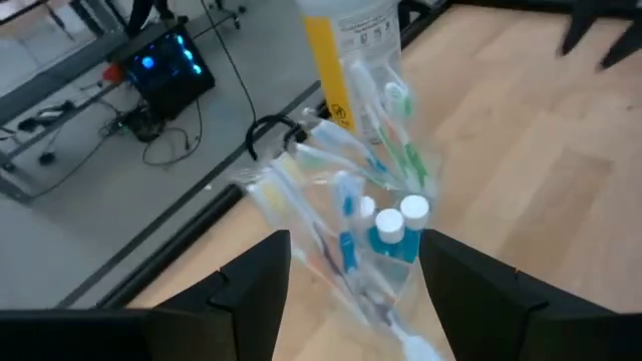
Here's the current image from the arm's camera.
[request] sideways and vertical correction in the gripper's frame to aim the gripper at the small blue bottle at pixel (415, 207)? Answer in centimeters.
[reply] It's 6.3 cm right and 5.1 cm down.
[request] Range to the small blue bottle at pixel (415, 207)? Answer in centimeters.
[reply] 26.1 cm from the camera.
